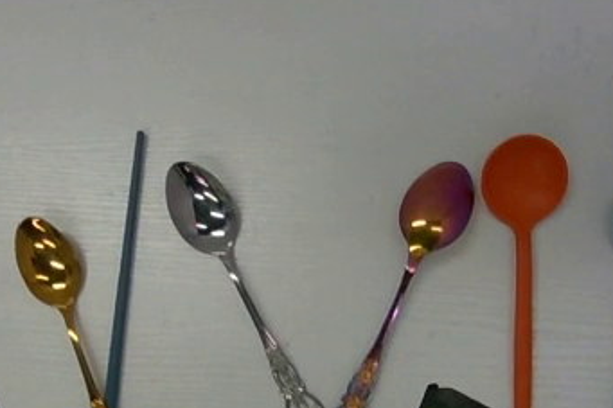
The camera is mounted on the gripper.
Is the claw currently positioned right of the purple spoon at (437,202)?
no
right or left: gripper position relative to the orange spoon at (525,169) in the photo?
left
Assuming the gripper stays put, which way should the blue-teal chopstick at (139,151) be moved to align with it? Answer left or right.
right
